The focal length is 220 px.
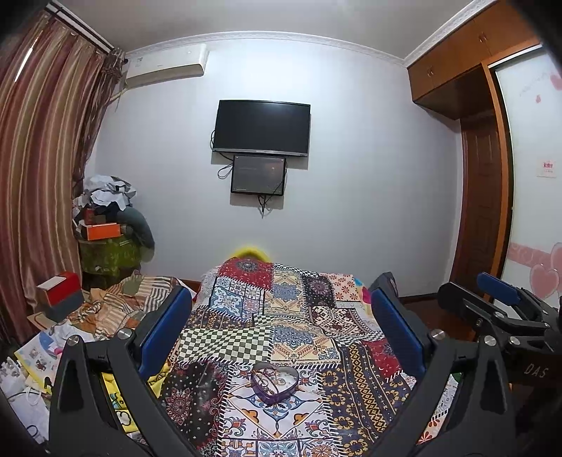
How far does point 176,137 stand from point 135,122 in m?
0.532

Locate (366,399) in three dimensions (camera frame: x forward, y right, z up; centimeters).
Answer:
(31.7, 17.7, -36.4)

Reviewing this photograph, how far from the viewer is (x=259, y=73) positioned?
148.6 cm

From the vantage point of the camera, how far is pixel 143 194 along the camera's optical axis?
5.103 feet

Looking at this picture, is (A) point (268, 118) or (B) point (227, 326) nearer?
(B) point (227, 326)

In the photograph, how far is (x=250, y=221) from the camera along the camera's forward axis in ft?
5.405

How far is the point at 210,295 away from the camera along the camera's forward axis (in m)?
0.744

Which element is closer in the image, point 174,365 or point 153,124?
point 174,365

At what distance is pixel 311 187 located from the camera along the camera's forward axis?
163.2 cm

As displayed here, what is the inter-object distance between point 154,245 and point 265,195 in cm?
104.9

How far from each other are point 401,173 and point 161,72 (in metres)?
2.334

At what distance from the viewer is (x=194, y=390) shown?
0.322 m

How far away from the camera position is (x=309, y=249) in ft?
5.585

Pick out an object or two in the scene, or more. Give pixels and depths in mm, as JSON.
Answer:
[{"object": "TV", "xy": [262, 128], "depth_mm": 1492}, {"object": "purple heart-shaped jewelry box", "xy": [275, 384], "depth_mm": 347}, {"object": "patchwork bedspread", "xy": [299, 334], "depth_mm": 529}]

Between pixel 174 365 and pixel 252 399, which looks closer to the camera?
pixel 252 399

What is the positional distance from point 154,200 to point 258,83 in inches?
51.23

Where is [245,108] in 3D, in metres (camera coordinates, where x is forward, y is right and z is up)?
(1.462, -0.282, 0.905)

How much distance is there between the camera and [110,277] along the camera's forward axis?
1.191 m
